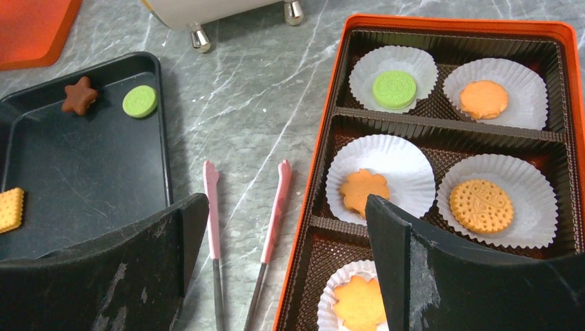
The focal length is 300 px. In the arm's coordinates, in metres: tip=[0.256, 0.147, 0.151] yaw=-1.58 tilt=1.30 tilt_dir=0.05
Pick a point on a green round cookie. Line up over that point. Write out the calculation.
Green round cookie: at (394, 84)
Where the gripper would land: (320, 244)
Gap right in the picture ≈ 0.084 m
Gap up in the picture ≈ 0.160 m
Picture right, in the arm's axes = (cos(yaw), sin(yaw)) = (cos(-1.58), sin(-1.58)) = (-0.009, -1.000)
Picture up, in the arm's axes = (-sin(yaw), cos(yaw)) = (1.000, -0.009)
Move = gap right · picture right + gap up · picture up = 0.084 · (-0.009, -1.000) + 0.160 · (1.000, -0.009) = (0.159, -0.085) m
Goal = tip + move = (0.256, 0.147) + (0.159, -0.085) = (0.415, 0.062) m
Length of the move = √(0.159² + (-0.085)²) = 0.180 m
Lined up before moving (within 0.02 m)? 0.180 ≥ 0.02, so no
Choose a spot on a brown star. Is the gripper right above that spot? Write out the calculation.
Brown star: at (82, 94)
Where the gripper would land: (320, 244)
Gap right in the picture ≈ -0.294 m
Gap up in the picture ≈ 0.187 m
Picture right, in the arm's axes = (cos(yaw), sin(yaw)) = (cos(-1.58), sin(-1.58)) = (-0.009, -1.000)
Picture up, in the arm's axes = (-sin(yaw), cos(yaw)) = (1.000, -0.009)
Move = gap right · picture right + gap up · picture up = -0.294 · (-0.009, -1.000) + 0.187 · (1.000, -0.009) = (0.190, 0.292) m
Goal = tip + move = (0.256, 0.147) + (0.190, 0.292) = (0.446, 0.439) m
Length of the move = √(0.190² + 0.292²) = 0.348 m
Lined up (within 0.02 m)? 0.348 ≥ 0.02, so no
